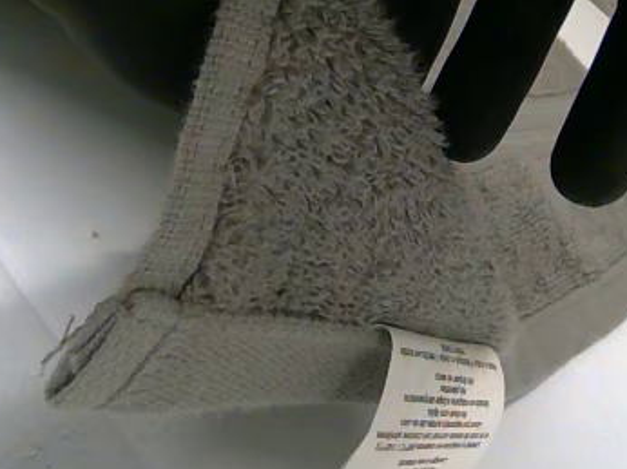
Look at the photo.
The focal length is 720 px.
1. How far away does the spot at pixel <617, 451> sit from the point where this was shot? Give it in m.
0.214 m
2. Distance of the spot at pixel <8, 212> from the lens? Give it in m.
0.169 m
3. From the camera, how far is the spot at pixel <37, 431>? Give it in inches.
5.6 in
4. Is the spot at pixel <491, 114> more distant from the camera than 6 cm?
yes
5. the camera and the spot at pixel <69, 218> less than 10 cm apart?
no
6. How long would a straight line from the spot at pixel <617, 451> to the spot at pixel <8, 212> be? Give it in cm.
18.2 cm
